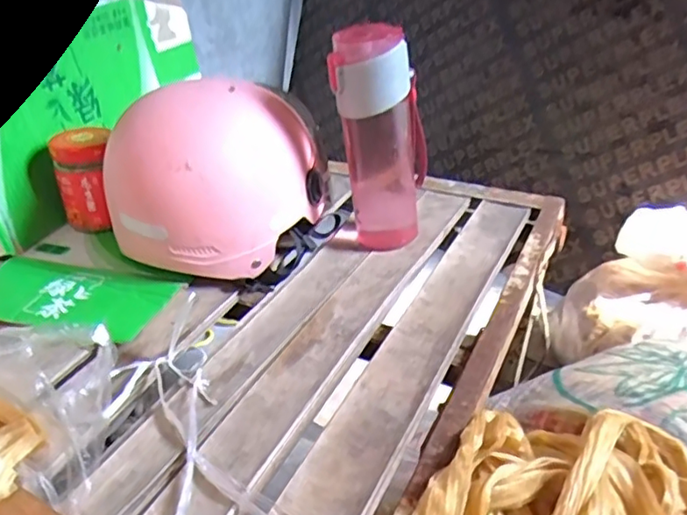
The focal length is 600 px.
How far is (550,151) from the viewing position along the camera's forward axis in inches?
49.80

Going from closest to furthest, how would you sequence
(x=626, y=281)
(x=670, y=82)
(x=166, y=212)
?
(x=166, y=212) → (x=626, y=281) → (x=670, y=82)

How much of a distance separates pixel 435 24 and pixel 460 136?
0.28m

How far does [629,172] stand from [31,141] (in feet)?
3.43

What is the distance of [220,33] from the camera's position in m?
1.46

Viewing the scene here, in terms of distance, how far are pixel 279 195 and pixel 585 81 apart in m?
0.87

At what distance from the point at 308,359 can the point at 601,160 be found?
3.073 feet

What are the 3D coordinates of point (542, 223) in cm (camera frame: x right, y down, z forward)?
(22.8, -3.9, 68.9)

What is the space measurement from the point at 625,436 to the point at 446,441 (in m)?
0.18

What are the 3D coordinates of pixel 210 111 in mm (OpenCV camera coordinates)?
(-126, -138, 571)

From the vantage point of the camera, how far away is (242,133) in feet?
1.87

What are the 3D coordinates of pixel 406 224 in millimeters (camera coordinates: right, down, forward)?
(69, -36, 664)

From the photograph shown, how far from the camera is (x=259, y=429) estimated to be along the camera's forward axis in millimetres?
447

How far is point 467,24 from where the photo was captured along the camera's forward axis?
135.2cm

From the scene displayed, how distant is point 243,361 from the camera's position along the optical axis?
51.5cm

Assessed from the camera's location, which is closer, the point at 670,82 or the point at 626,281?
the point at 626,281

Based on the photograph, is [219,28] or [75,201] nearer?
[75,201]

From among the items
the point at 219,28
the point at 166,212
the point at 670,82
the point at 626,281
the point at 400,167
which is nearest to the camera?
the point at 166,212

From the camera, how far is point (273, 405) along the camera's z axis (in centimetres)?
46.7

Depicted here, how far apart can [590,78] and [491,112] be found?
0.21 metres

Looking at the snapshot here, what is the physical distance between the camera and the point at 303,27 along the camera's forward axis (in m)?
1.63

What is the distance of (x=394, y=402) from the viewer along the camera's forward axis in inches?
18.42
